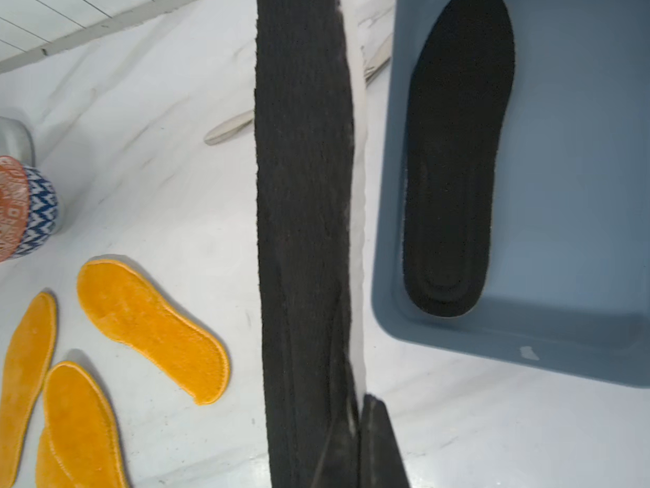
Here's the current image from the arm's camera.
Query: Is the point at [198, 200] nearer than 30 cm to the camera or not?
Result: No.
